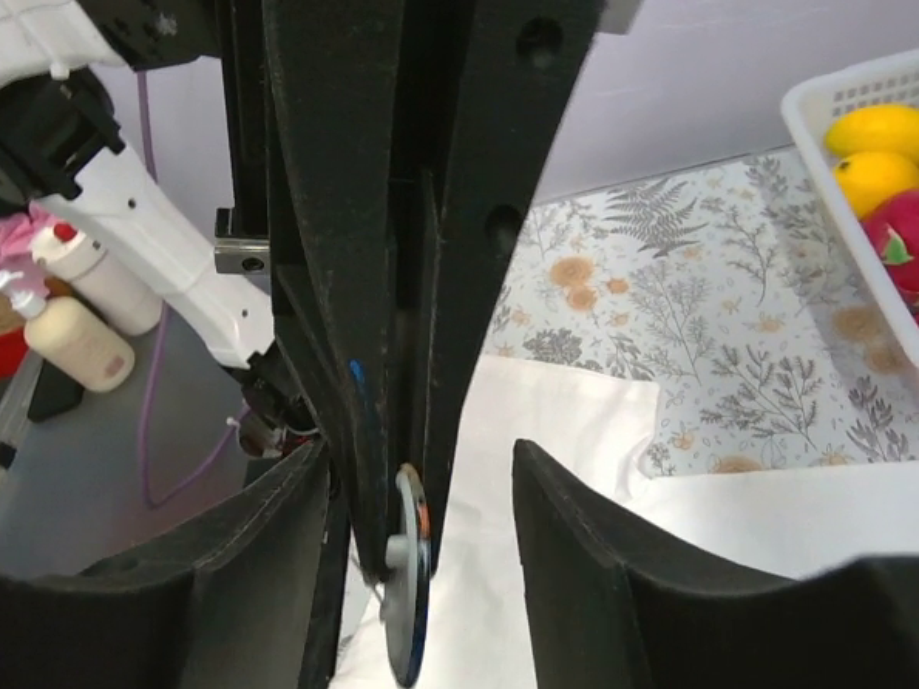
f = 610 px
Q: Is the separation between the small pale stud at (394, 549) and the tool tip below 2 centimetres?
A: No.
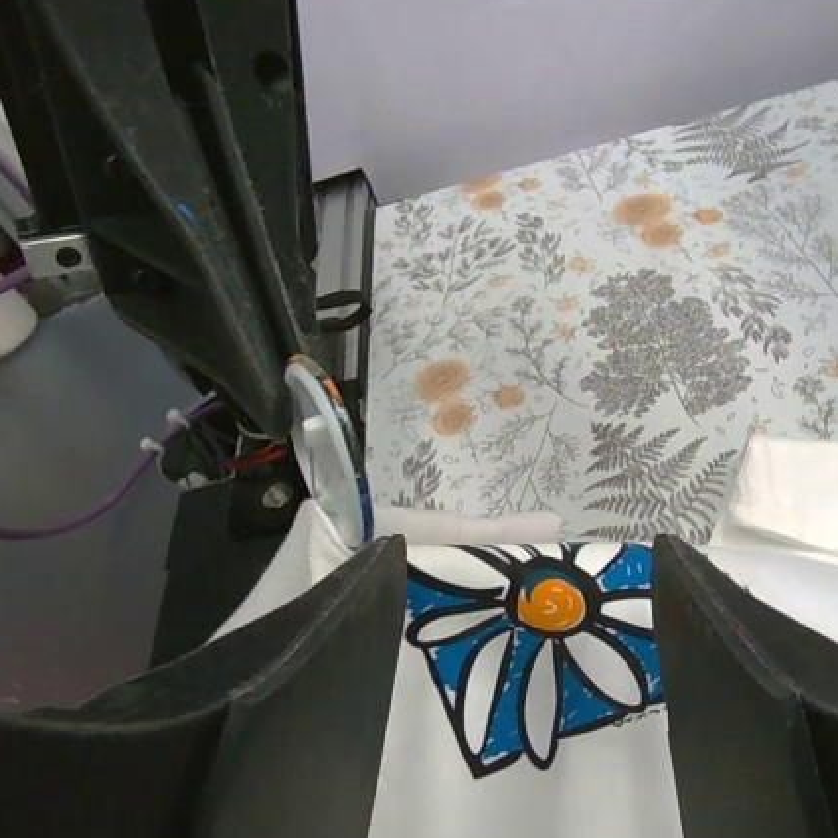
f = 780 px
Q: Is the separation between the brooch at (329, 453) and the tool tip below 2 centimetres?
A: No.
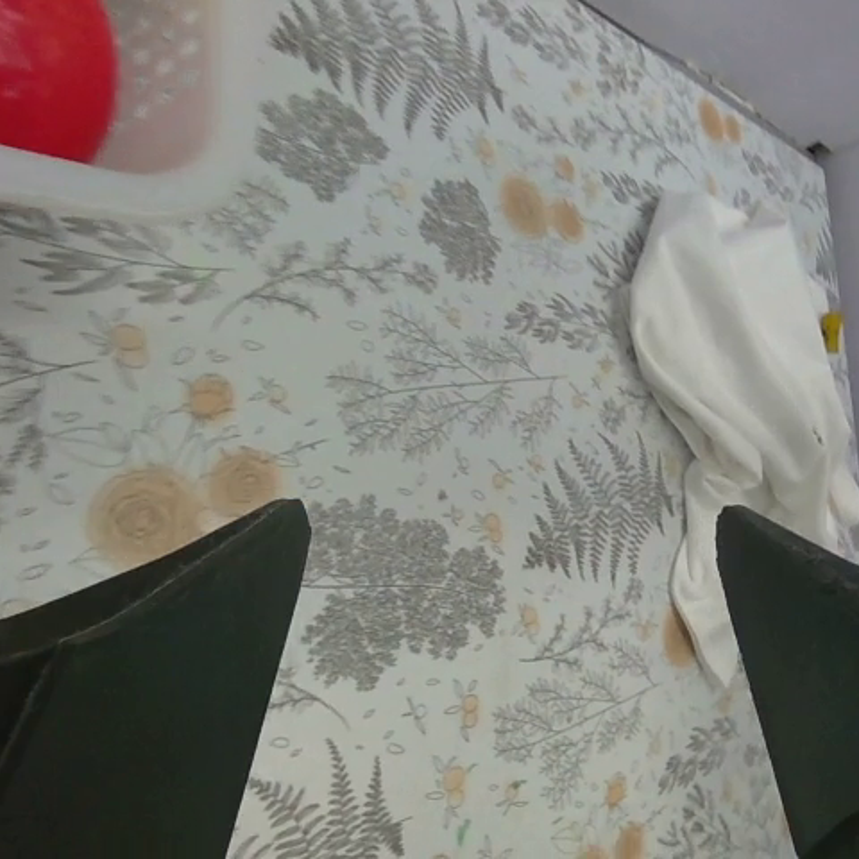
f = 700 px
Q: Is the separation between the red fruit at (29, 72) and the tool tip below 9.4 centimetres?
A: No.
